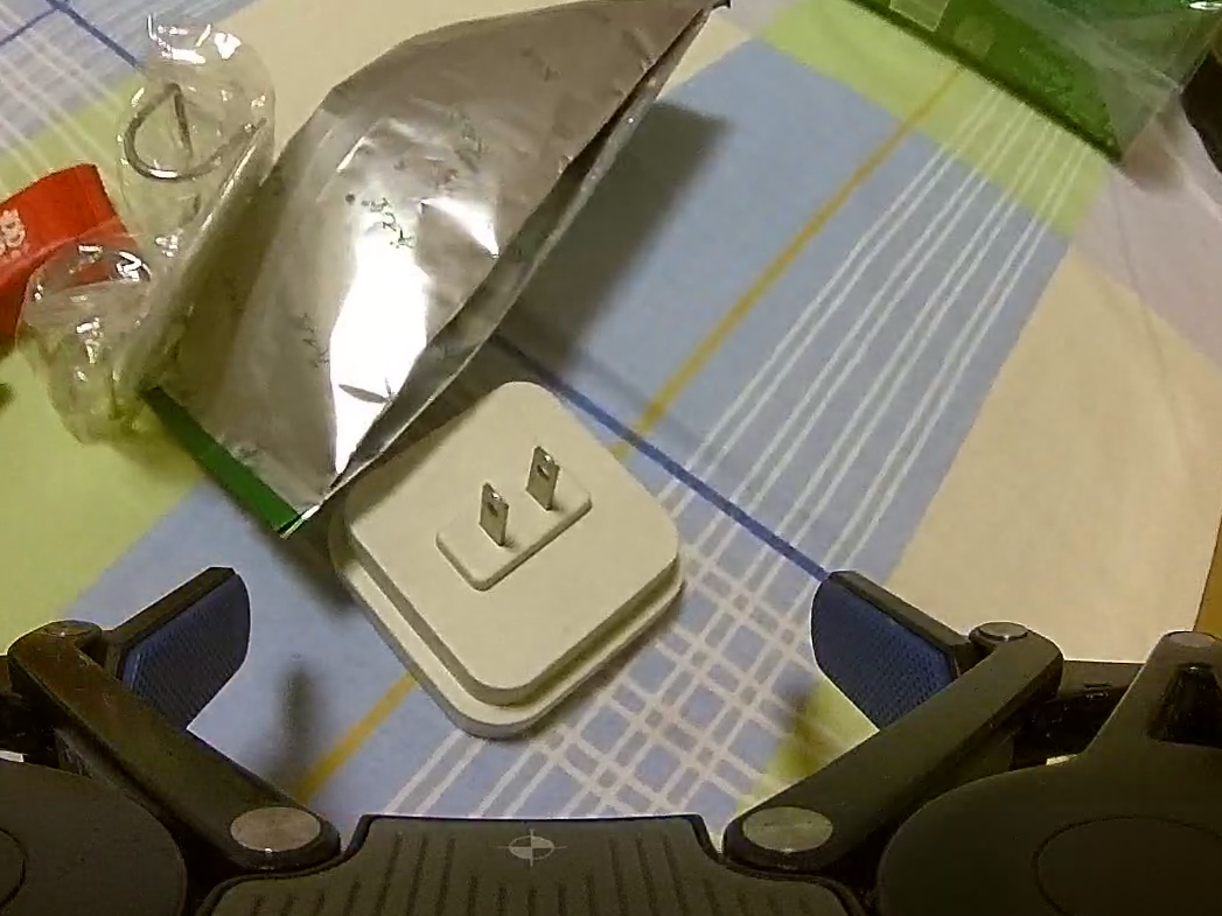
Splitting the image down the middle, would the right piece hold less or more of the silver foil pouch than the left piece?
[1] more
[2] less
[2] less
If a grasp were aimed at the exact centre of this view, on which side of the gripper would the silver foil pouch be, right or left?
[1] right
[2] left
[2] left
